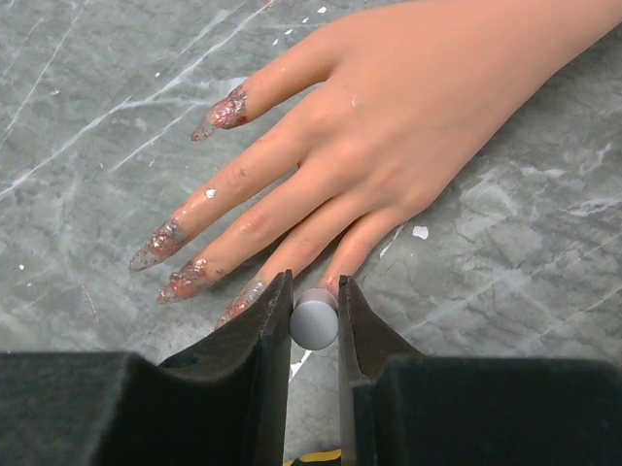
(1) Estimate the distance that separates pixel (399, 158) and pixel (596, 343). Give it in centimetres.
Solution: 11.5
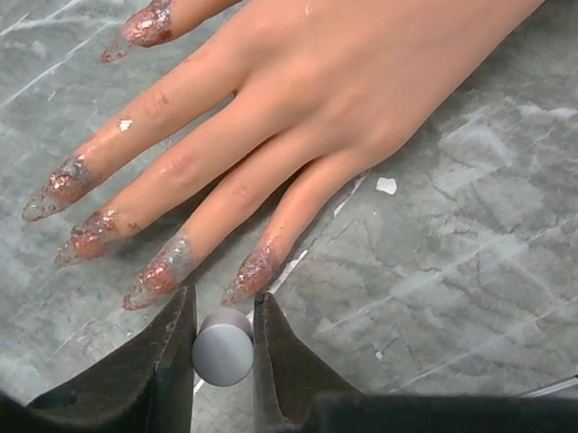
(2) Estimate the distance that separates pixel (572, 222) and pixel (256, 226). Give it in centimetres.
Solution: 10.9
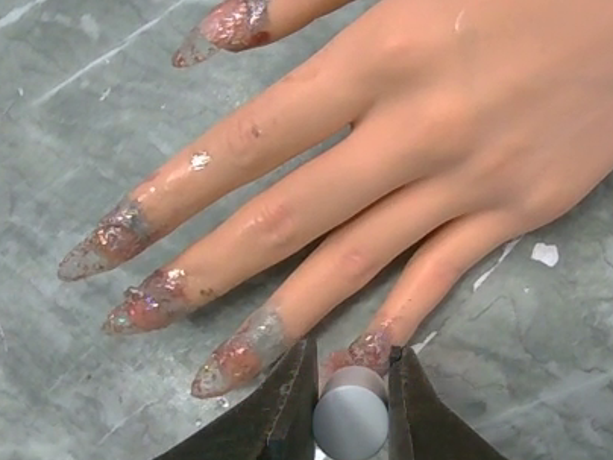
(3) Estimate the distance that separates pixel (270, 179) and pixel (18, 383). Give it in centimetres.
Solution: 10.2
